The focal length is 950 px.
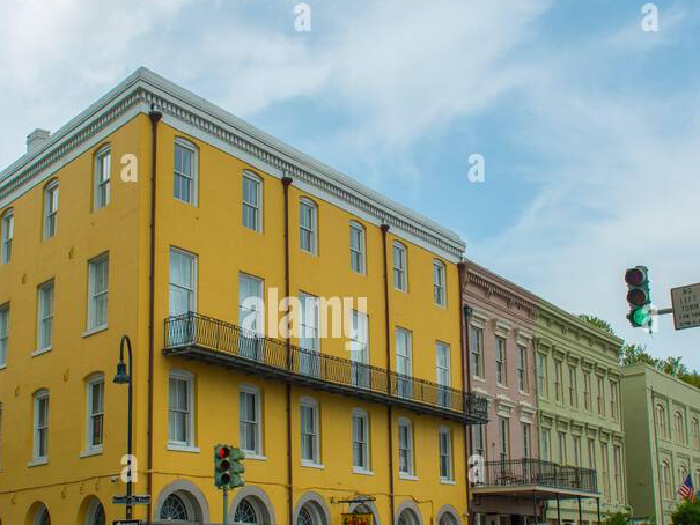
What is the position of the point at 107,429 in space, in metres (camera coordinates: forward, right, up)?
(25.50, -6.69, -4.58)

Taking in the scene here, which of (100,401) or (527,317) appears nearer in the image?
(100,401)

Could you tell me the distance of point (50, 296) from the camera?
30641 millimetres

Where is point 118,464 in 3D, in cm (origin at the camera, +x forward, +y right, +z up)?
(2471, -619, -538)

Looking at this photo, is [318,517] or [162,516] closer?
[162,516]

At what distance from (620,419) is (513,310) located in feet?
45.5

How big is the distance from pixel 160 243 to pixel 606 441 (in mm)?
33308

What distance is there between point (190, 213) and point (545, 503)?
23.8 meters

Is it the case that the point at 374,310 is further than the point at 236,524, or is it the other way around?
the point at 374,310

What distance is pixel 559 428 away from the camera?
46887 millimetres

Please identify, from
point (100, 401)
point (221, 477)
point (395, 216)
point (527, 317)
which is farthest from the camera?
point (527, 317)

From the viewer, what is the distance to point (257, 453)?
2846cm

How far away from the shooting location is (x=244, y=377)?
94.1 feet

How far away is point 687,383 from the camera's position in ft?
244

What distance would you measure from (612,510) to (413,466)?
2010cm

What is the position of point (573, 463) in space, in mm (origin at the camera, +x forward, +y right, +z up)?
(47311, 11171, -10058)

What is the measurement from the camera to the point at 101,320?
27727 millimetres

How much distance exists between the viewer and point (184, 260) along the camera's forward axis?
28.0 m

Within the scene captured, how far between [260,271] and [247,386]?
393 cm

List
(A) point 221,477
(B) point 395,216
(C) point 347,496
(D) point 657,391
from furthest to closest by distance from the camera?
(D) point 657,391
(B) point 395,216
(C) point 347,496
(A) point 221,477

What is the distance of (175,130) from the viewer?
2871cm

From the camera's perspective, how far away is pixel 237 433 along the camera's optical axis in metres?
28.0

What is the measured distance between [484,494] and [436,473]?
11.3 ft
